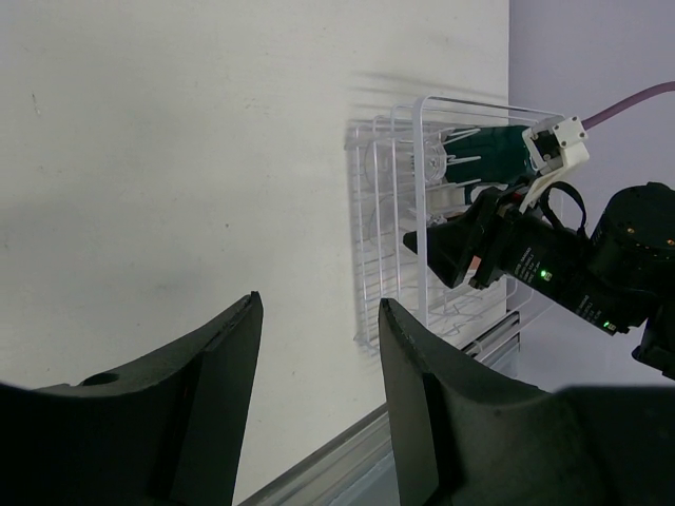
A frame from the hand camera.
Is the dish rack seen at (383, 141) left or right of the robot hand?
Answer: Right.
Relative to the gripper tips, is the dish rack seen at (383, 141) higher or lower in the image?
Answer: Higher.
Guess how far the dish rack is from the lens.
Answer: 51.3 centimetres.
